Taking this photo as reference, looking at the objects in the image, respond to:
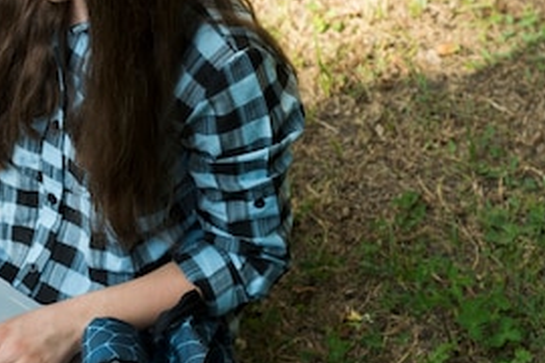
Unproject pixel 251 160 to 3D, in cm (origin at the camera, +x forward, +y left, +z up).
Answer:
(250, 4, 4)

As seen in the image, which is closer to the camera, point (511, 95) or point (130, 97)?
point (130, 97)

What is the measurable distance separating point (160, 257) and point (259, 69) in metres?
0.46

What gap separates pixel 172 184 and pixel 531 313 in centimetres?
99

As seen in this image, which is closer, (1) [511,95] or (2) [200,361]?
(2) [200,361]

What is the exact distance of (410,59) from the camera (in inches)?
150

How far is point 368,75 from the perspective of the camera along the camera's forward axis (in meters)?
3.78

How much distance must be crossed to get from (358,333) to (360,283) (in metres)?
0.16

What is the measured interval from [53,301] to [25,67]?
481 millimetres

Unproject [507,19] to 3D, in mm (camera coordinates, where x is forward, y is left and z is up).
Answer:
(3935, -652, 452)

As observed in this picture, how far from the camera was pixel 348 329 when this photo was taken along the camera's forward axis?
3.19 m

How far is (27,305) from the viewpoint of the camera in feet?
8.89

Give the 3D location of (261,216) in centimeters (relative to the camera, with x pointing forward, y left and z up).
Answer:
(258, 2, -6)

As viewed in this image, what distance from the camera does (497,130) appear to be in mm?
3640

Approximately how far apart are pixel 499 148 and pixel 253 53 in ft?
4.24

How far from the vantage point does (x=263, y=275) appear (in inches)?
104

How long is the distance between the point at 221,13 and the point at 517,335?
3.61 ft

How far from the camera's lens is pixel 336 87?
12.3 feet

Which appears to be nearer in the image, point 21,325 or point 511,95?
point 21,325

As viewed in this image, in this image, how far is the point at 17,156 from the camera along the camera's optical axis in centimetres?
270

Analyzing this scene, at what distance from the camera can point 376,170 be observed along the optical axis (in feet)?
11.7
